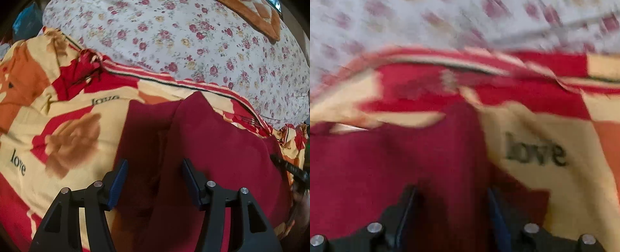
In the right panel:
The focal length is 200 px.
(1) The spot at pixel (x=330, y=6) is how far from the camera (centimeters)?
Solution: 22.4 cm
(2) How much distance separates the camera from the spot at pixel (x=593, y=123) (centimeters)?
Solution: 16.1 cm
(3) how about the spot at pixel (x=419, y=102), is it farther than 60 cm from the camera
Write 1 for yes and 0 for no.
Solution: 0
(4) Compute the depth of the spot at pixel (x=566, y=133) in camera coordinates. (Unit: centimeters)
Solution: 15.6 cm
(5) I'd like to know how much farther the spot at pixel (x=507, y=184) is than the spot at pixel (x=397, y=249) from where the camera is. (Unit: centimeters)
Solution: 7.0 cm
